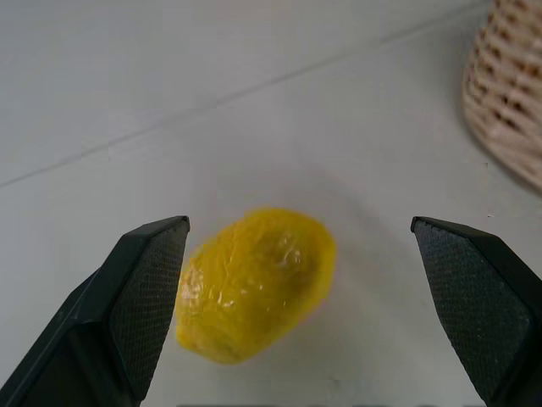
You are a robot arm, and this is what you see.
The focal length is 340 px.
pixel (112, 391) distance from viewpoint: 6.3 cm.
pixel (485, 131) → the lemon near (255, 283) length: 15.9 cm.
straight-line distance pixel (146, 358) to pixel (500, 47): 20.3 cm.
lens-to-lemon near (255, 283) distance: 12.6 cm.
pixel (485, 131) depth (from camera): 18.8 cm.
